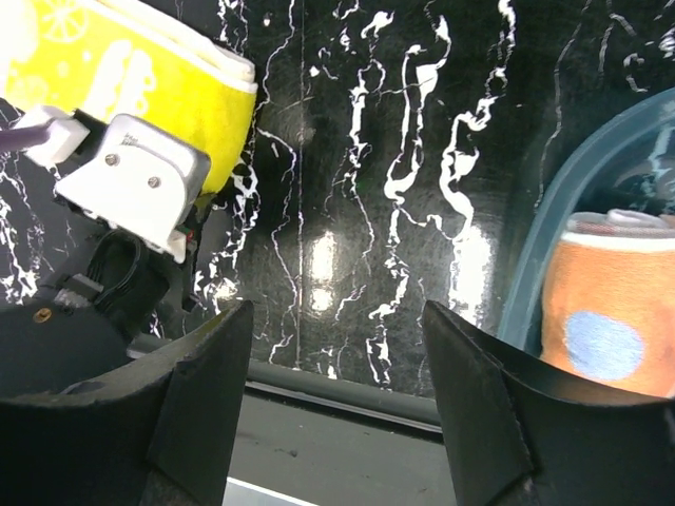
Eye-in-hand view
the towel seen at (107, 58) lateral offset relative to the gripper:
left by 18.4 centimeters
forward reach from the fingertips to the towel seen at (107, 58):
25.0 centimeters
